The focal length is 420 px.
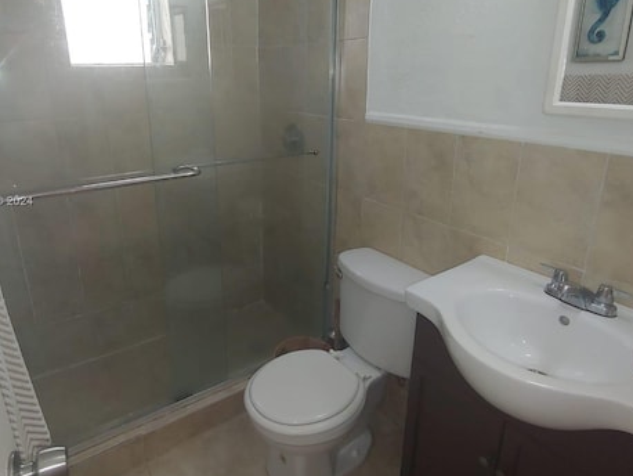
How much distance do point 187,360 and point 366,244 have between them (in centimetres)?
93

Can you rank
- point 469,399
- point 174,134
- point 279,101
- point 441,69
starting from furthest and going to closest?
1. point 279,101
2. point 174,134
3. point 441,69
4. point 469,399

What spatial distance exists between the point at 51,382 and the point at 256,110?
1.53 meters

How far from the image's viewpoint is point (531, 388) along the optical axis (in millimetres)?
837

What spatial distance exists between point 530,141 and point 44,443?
1.33 metres

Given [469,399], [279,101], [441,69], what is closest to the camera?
[469,399]

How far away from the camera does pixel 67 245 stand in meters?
1.83

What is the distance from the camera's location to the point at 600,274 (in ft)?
3.63

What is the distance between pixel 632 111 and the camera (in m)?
0.95

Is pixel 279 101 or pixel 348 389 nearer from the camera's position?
pixel 348 389

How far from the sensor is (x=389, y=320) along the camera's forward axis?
1470 mm

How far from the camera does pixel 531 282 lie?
3.97ft

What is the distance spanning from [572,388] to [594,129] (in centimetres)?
62

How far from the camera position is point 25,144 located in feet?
5.32

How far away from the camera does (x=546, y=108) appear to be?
3.57 ft

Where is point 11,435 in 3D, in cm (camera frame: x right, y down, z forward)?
(-43, 27, 59)

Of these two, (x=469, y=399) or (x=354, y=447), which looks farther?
(x=354, y=447)

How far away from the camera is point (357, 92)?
162cm

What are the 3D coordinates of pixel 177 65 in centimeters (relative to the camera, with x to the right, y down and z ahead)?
(-55, -68, 157)

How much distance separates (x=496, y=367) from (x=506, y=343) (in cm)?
35

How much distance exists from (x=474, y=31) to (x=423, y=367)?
983mm

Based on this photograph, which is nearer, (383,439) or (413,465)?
(413,465)

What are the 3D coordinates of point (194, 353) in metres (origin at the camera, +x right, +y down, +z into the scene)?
(-0.54, 0.50, 1.87)
